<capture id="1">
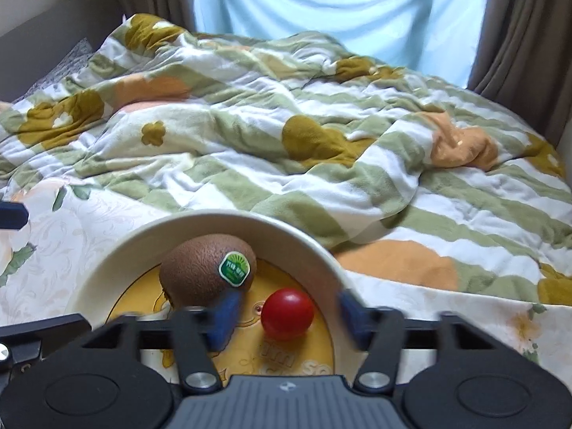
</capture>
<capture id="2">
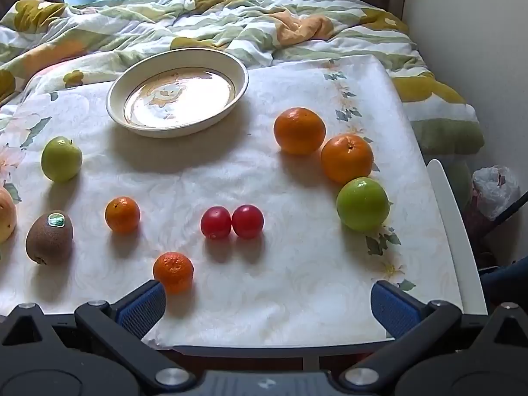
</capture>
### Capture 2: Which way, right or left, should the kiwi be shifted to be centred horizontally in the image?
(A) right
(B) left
(A)

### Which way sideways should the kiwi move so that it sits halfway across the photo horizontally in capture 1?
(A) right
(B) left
(A)

